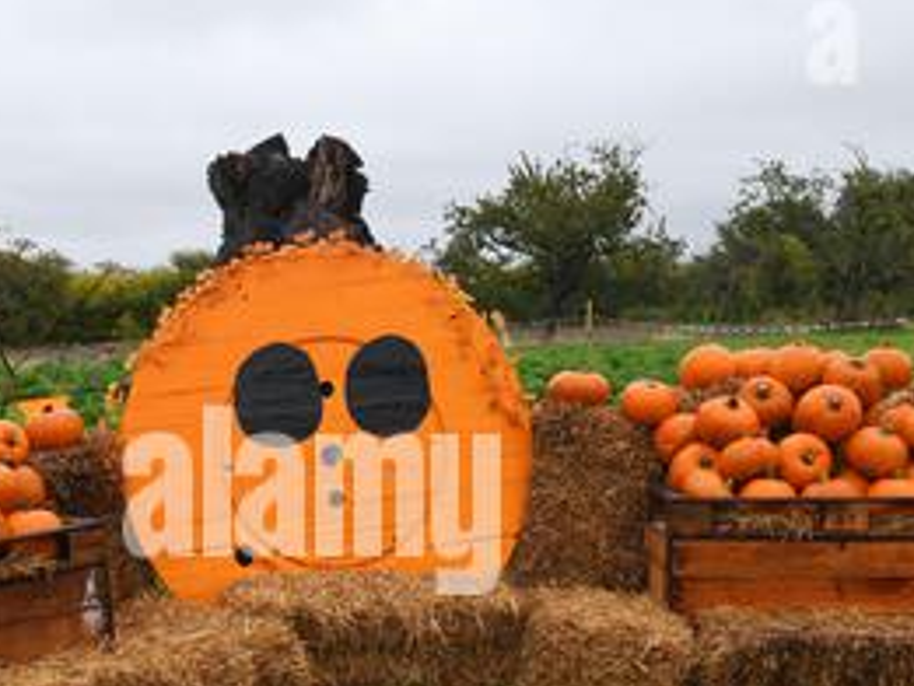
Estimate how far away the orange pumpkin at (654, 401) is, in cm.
676.2
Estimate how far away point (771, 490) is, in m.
6.156
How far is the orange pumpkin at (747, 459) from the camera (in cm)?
630.9
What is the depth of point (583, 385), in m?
7.023
